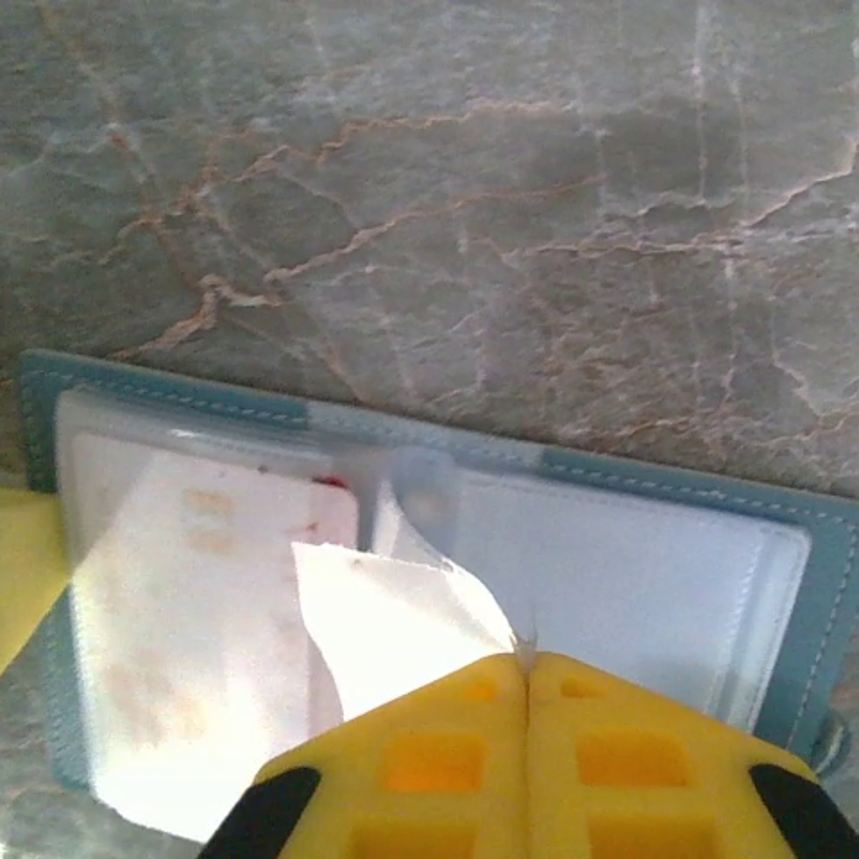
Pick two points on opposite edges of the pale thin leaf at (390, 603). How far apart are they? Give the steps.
Real span ≈ 3.0 cm
Opposite edges: (311, 635), (467, 572)
Apparent span = √((467 − 311)² + (635 − 572)²) = 168 px
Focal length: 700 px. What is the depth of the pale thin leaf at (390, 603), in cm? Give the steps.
Depth = focal length × real span ÷ apparent span = 700 × 3.0 ÷ 168 = 12.5 cm
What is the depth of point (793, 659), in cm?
12.8
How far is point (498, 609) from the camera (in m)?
0.130
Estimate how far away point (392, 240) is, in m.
0.115
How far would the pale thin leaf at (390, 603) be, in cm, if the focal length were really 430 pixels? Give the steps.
Depth = focal length × real span ÷ apparent span = 430 × 3.0 ÷ 168 = 7.7 cm
